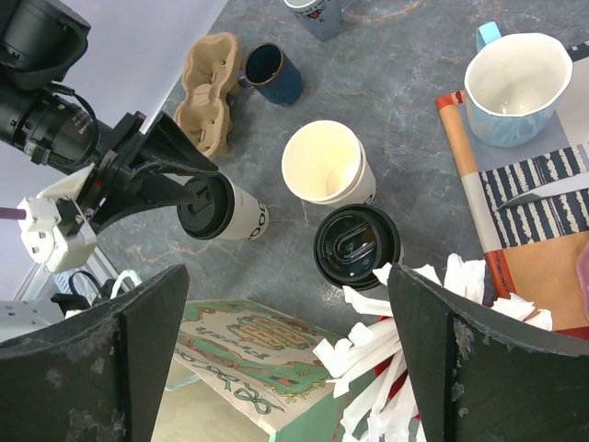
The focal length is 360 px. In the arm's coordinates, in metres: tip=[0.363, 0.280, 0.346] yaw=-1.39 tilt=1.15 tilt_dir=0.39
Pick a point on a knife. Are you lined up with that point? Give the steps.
Knife: at (563, 186)
Spot straight below the gripper: (406, 295)
Offset right in the picture ≈ 0.175 m
Offset up in the picture ≈ 0.110 m
Picture right, in the arm's axes = (cos(yaw), sin(yaw)) = (cos(-1.39), sin(-1.39)) = (0.180, -0.984)
Picture up, in the arm's axes = (-sin(yaw), cos(yaw)) = (0.984, 0.180)
Move = offset right × picture right + offset up × picture up = 0.175 × (0.180, -0.984) + 0.110 × (0.984, 0.180) = (0.140, -0.152) m
New position = tip + move = (0.363, 0.280) + (0.140, -0.152) = (0.503, 0.128) m
Length of the move = √(0.140² + (-0.152)²) = 0.207 m
Lined up (within 0.02 m)? 0.207 ≥ 0.02, so no
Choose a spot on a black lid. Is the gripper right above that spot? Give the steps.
Black lid: at (205, 218)
Spot straight below the gripper: (406, 295)
Offset right in the picture ≈ -0.211 m
Offset up in the picture ≈ 0.092 m
Picture right, in the arm's axes = (cos(yaw), sin(yaw)) = (cos(-1.39), sin(-1.39)) = (0.180, -0.984)
Picture up, in the arm's axes = (-sin(yaw), cos(yaw)) = (0.984, 0.180)
Move = offset right × picture right + offset up × picture up = -0.211 × (0.180, -0.984) + 0.092 × (0.984, 0.180) = (0.053, 0.224) m
New position = tip + move = (0.363, 0.280) + (0.053, 0.224) = (0.416, 0.504) m
Length of the move = √(0.053² + 0.224²) = 0.230 m
Lined up (within 0.02 m)? 0.230 ≥ 0.02, so no
